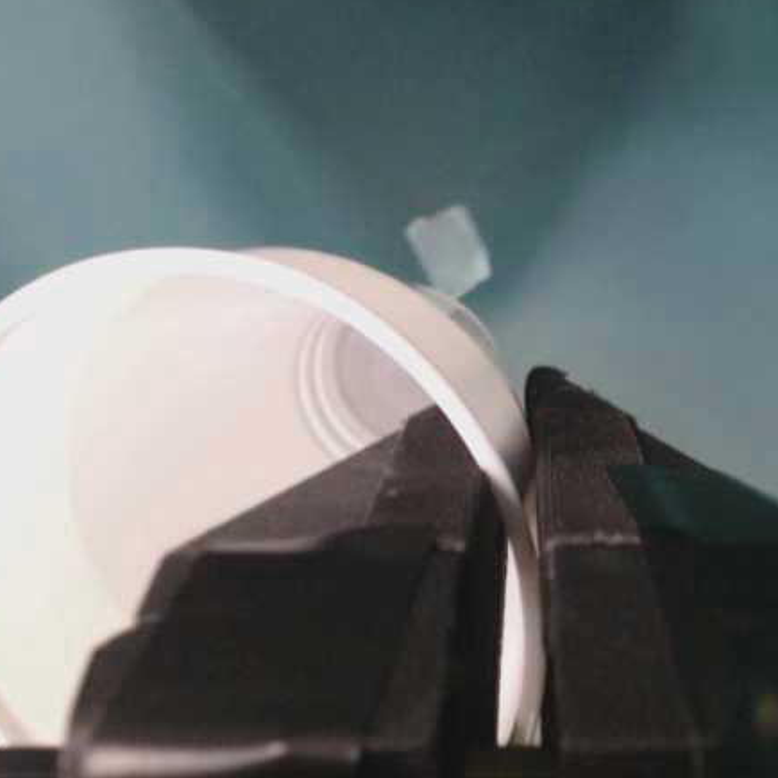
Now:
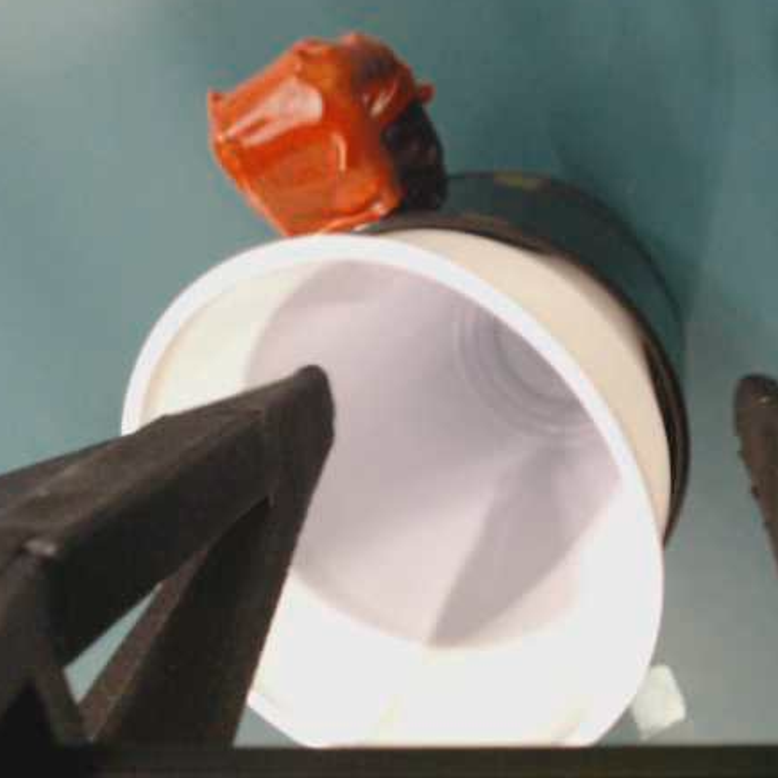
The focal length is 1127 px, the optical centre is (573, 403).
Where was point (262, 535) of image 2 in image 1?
on the gripper
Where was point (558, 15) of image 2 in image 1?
out of view
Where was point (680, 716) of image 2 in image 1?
[486, 283]
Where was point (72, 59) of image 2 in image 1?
out of view
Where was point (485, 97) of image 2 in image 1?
out of view
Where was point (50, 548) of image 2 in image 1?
on the gripper
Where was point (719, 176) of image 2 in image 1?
out of view
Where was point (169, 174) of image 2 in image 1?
out of view
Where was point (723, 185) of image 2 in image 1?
out of view
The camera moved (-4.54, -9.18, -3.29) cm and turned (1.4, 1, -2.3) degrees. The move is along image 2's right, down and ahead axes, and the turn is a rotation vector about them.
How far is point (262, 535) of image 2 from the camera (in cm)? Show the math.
Same point in image 1: it moves with the camera, so can't triangulate
Depth ≈ 10.8 cm
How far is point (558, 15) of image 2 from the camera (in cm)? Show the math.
Same point in image 1: out of view, so can't triangulate
Depth ≈ 21.2 cm
